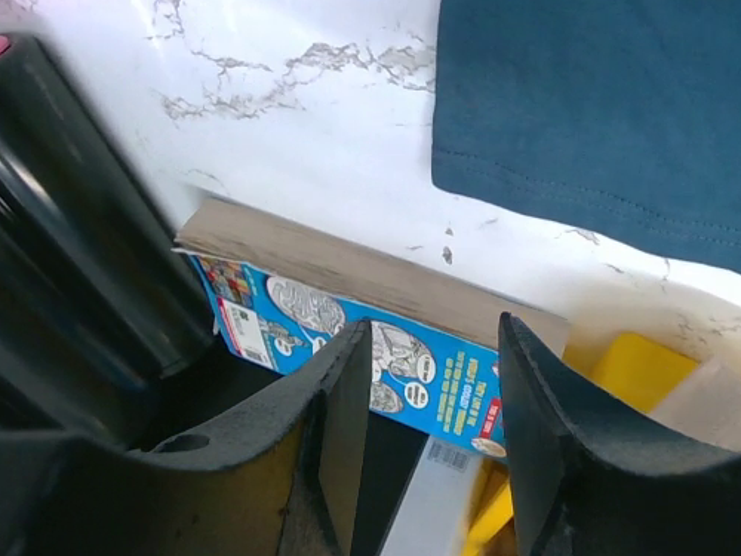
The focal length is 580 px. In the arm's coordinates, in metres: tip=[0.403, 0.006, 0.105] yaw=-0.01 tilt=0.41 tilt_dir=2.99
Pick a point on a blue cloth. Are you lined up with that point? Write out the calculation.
Blue cloth: pixel (673, 71)
Spot straight below the gripper: (536, 133)
Error right in the picture ≈ 0.039 m
Error up in the picture ≈ 0.031 m
Picture right, in the arm's axes = (cos(yaw), sin(yaw)) = (cos(-0.01), sin(-0.01)) = (1.000, -0.010)
Picture up, in the arm's axes = (-sin(yaw), cos(yaw)) = (0.010, 1.000)
Move = error right · picture right + error up · picture up = 0.039 · (1.000, -0.010) + 0.031 · (0.010, 1.000) = (0.039, 0.031) m
Goal = tip + move = (0.403, 0.006) + (0.039, 0.031) = (0.442, 0.037) m
Distance to move = √(0.039² + 0.031²) = 0.050 m
Lined up (within 0.02 m)? 0.050 ≥ 0.02, so no
